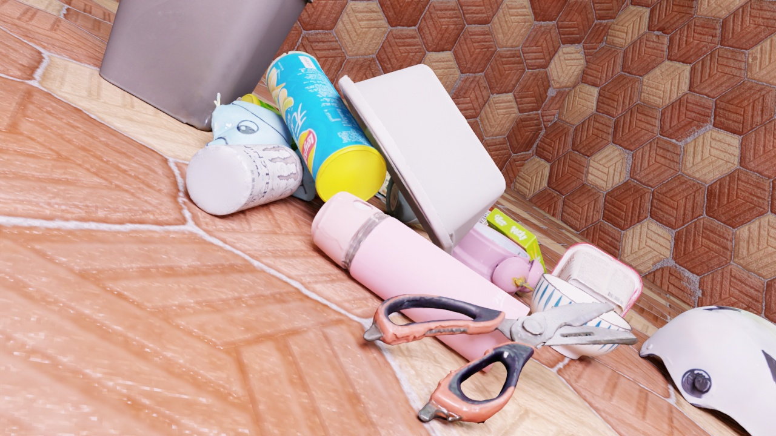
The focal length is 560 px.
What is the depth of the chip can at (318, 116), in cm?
59.8
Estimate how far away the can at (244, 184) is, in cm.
51.9
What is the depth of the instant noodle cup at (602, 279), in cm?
77.0
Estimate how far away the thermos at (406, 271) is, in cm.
49.7
